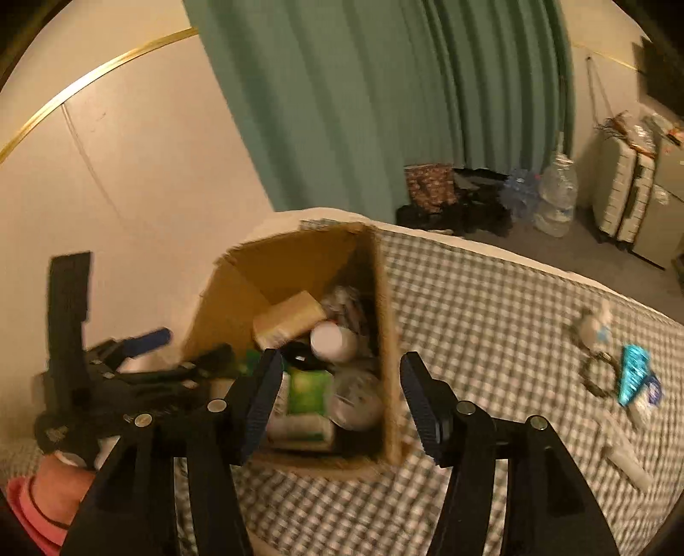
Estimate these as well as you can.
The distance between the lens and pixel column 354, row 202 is 96 centimetres.
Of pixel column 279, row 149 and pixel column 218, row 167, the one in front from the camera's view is pixel column 218, row 167.
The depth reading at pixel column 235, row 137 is 48 centimetres.
